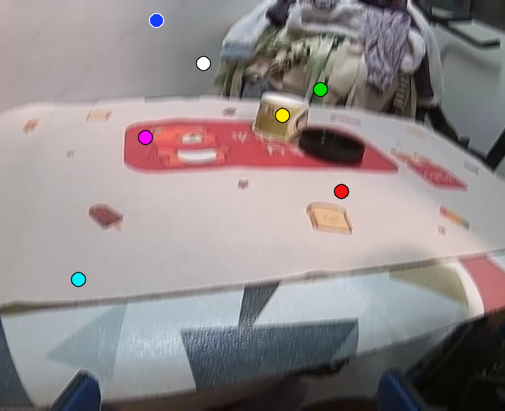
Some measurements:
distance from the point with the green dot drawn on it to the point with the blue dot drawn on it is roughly 66 cm
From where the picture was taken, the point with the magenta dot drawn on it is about 45 cm away.
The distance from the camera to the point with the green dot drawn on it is 97 cm.
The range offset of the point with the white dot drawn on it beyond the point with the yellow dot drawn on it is 81 cm.
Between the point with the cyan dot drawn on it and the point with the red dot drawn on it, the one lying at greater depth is the point with the red dot drawn on it.
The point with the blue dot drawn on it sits 112 cm from the camera.
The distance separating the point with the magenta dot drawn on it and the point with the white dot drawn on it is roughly 98 cm.
